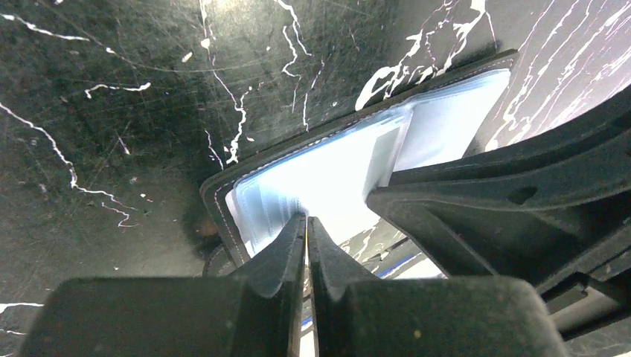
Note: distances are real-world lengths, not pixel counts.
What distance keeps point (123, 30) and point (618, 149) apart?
0.421 feet

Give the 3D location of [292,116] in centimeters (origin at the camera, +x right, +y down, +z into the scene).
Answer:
(-0.6, -2.2, 10.9)

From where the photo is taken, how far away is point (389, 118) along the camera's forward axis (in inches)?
5.21

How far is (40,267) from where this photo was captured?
9.6 cm

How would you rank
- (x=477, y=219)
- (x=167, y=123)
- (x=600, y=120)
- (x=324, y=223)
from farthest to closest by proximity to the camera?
1. (x=324, y=223)
2. (x=477, y=219)
3. (x=600, y=120)
4. (x=167, y=123)

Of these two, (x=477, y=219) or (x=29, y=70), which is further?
(x=477, y=219)

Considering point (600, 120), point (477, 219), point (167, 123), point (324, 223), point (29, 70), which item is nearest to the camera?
point (29, 70)

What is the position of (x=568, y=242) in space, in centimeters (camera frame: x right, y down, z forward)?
(8.8, 2.1, 10.8)

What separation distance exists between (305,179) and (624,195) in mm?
100

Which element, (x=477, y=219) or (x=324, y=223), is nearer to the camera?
(x=477, y=219)

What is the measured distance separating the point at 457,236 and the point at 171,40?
0.431 ft

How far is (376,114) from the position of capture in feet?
0.42

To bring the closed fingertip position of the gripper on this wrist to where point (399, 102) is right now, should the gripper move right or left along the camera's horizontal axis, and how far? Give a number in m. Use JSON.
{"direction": "right", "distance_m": 0.039}

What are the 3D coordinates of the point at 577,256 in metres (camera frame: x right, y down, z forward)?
(0.085, 0.024, 0.100)

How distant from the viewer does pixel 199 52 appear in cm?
7.6

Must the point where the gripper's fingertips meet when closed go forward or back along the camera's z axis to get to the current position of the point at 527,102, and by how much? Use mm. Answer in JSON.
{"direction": "forward", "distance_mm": 80}

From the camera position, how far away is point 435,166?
6.12 inches

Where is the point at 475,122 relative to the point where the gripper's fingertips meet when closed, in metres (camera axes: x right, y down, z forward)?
(0.094, -0.050, 0.027)

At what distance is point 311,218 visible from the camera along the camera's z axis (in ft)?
0.47

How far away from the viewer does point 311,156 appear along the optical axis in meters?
0.12

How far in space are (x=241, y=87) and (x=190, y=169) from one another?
31mm

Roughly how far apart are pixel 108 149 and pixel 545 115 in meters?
0.33

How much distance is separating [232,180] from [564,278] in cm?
11.7

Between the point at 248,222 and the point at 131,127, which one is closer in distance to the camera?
the point at 131,127

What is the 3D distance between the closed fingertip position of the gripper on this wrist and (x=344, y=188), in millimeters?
24

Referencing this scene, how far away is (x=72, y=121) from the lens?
71 millimetres

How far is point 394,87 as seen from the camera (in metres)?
0.13
